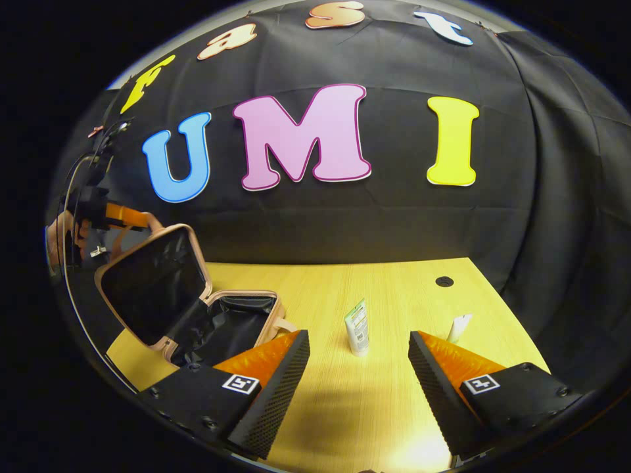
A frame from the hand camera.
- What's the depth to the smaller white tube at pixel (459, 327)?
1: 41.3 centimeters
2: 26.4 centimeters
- 2
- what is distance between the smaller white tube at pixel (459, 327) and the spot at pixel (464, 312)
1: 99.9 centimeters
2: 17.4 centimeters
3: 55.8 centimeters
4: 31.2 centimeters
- 2
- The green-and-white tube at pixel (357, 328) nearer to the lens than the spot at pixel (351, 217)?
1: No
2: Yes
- 2
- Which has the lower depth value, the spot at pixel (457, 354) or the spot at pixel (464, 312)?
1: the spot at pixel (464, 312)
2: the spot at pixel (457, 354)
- 2
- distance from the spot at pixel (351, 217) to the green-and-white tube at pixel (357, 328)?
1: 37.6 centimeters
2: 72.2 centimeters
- 1
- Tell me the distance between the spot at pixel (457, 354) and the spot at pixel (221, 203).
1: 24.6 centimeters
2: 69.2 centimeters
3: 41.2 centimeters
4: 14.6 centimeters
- 2
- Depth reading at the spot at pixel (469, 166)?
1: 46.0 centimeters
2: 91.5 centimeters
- 1
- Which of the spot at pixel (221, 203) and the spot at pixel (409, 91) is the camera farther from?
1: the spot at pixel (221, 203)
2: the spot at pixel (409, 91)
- 1
